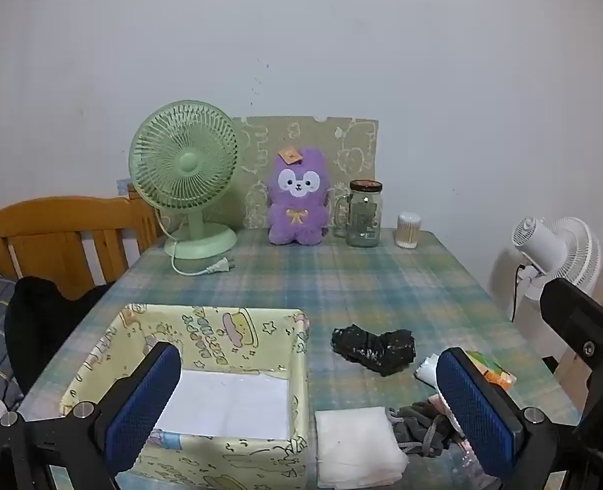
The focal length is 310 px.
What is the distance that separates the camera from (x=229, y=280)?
0.55 m

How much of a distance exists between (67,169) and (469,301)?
1049 millimetres

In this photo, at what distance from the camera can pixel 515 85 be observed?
626mm

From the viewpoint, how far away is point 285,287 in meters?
0.53

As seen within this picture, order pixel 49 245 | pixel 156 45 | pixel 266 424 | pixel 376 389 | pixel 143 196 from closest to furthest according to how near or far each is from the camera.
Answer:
pixel 266 424, pixel 376 389, pixel 143 196, pixel 156 45, pixel 49 245

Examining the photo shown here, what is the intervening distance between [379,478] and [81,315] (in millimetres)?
910

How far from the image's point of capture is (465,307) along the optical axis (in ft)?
1.50

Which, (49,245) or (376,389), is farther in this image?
(49,245)

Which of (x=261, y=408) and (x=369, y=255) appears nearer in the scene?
(x=261, y=408)

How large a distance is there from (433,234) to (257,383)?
0.64 meters

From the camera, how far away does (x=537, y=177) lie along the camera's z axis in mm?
729

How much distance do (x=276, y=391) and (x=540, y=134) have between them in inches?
37.99

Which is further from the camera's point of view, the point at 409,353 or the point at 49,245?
the point at 49,245

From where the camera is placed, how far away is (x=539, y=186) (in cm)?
73.8

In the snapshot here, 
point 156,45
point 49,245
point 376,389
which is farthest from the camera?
point 49,245

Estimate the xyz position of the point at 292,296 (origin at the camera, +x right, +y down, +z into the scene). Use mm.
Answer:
(-14, 84, 498)

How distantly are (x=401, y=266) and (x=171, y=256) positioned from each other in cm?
48.4

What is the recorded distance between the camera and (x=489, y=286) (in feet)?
2.86

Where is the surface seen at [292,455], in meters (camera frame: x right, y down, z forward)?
(-0.006, 0.133, 0.164)

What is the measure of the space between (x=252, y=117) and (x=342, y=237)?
1.176ft

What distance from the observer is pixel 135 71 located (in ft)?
2.00

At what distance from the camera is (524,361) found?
0.33 m

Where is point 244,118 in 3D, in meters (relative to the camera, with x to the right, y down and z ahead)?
(-0.136, -0.301, 0.682)
